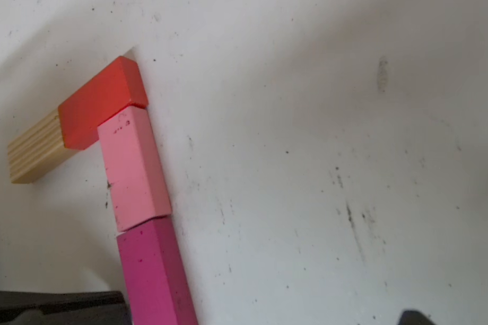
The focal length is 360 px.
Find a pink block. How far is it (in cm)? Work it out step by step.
Pixel: (137, 169)
Endpoints: (121, 111), (145, 219)
Size in pixels = √((145 − 121)² + (219 − 111)²) = 111 px
Physical size ≈ 5.9 cm
Depth = focal length × physical size ÷ size in pixels = 360 × 5.9 ÷ 111 = 19.1 cm
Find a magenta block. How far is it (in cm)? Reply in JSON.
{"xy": [158, 288], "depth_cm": 18.2}
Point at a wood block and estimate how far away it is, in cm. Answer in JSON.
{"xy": [33, 148], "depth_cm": 24.8}
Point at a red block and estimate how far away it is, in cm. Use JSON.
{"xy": [102, 103], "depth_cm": 21.6}
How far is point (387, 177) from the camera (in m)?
0.15
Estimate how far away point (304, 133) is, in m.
0.17
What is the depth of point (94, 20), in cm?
25.9
